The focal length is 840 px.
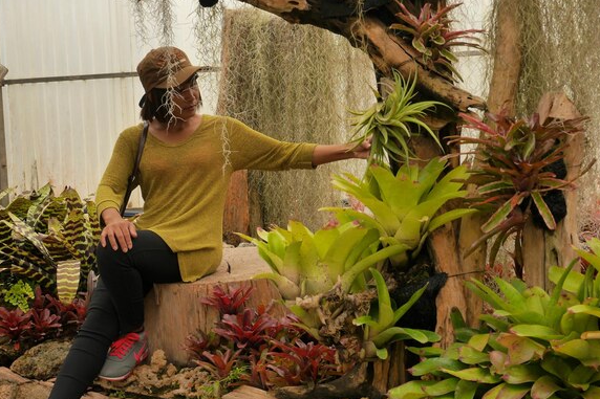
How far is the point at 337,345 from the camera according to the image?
249 cm

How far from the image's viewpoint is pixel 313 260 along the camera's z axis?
8.33 feet

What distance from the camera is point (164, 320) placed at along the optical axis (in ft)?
10.4

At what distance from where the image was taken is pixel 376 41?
2504 mm

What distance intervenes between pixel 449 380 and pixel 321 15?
45.2 inches

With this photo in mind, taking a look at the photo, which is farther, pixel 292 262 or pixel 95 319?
pixel 95 319

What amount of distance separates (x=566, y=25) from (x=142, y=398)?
192 cm

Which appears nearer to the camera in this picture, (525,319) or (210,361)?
(525,319)

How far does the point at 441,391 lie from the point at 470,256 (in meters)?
0.47

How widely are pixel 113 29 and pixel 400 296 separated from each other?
223 inches

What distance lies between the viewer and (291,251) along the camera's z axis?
8.27 feet

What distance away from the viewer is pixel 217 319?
3.10 meters

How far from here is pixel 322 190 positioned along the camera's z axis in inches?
189

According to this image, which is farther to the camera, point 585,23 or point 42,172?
point 42,172

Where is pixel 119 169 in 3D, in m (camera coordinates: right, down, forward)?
(-0.68, -0.11, 3.14)

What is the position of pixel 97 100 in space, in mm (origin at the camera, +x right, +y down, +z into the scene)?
(-1859, -913, 7695)

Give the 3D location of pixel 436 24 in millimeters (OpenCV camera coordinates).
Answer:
(386, -494, 2364)

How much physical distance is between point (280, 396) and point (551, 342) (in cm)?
97

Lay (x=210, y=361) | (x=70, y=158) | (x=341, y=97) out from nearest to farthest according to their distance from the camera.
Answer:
(x=210, y=361), (x=341, y=97), (x=70, y=158)

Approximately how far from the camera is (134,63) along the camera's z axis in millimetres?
7465

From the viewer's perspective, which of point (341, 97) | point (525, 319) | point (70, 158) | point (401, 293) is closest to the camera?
point (525, 319)

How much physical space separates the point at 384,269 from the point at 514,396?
0.67m

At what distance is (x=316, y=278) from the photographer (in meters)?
2.53
